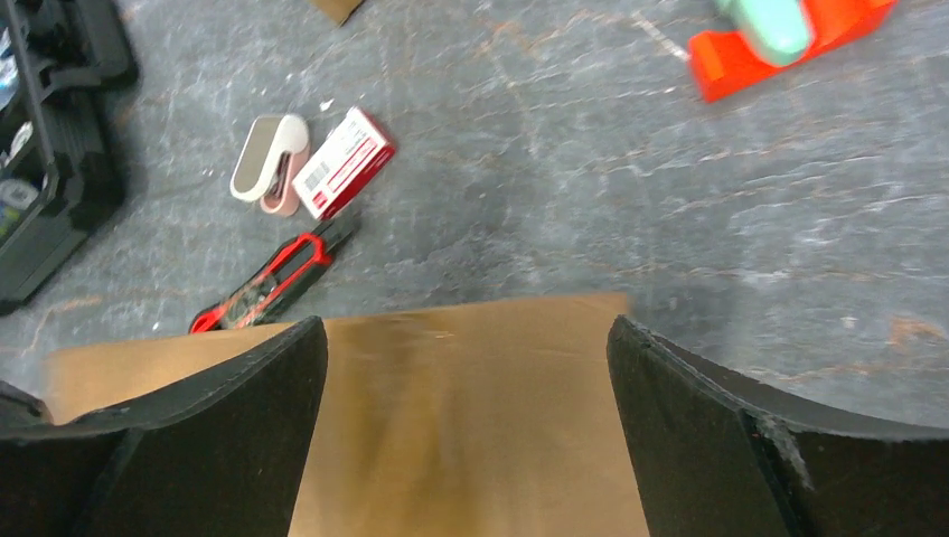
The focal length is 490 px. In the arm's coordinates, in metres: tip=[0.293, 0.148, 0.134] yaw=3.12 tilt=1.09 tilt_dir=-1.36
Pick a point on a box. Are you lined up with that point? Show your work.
Box: pixel (357, 150)
Spot straight below the gripper: (558, 333)
Gap right in the picture ≈ -0.122 m
Gap up in the picture ≈ 0.115 m
Picture right, in the arm's axes = (cos(yaw), sin(yaw)) = (cos(3.12), sin(3.12)) = (-1.000, 0.022)
Picture up, in the arm's axes = (-sin(yaw), cos(yaw)) = (-0.022, -1.000)
Move = gap right · picture right + gap up · picture up = -0.122 · (-1.000, 0.022) + 0.115 · (-0.022, -1.000) = (0.119, -0.118) m
New position = tip + move = (0.293, 0.148) + (0.119, -0.118) = (0.412, 0.030) m
Length of the move = √(0.119² + (-0.118)²) = 0.168 m
Lined up (within 0.02 m)? 0.168 ≥ 0.02, so no
